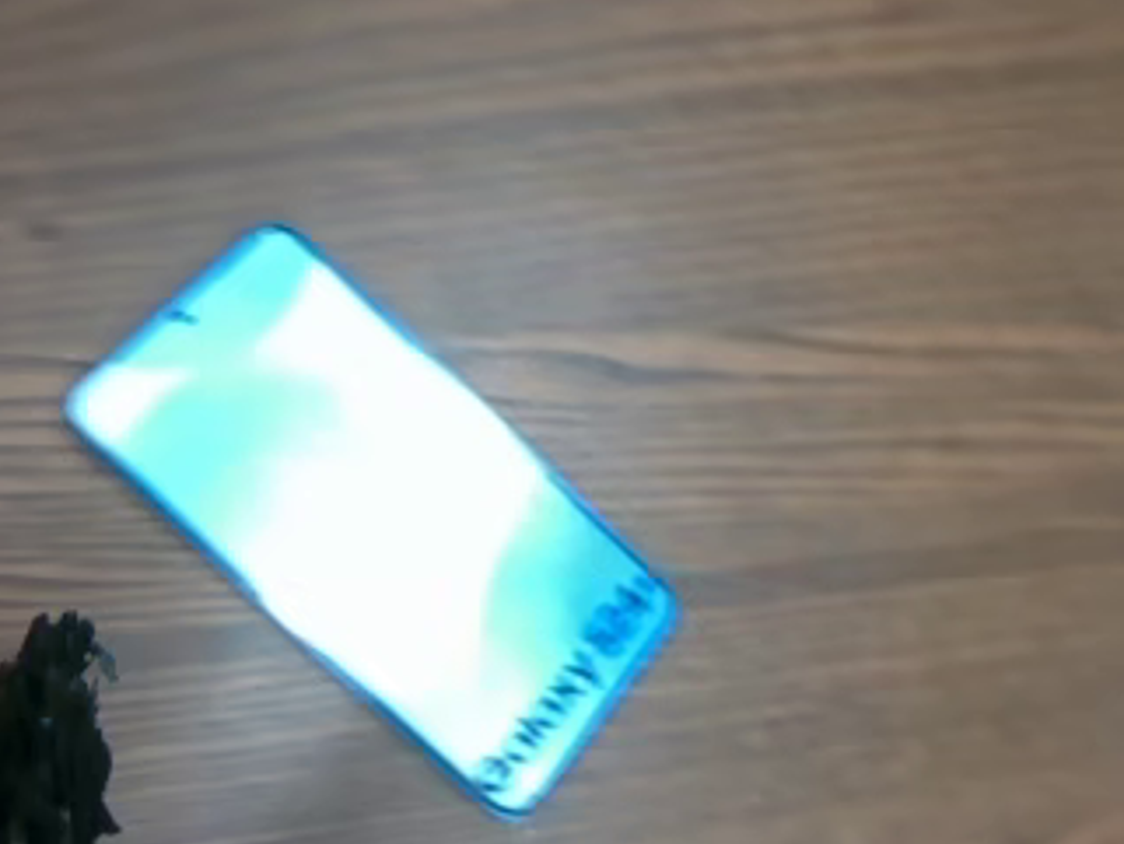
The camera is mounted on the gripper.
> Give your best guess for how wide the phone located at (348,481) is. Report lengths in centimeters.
8 cm
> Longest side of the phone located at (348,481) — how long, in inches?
6 in
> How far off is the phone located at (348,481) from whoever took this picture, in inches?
12 in
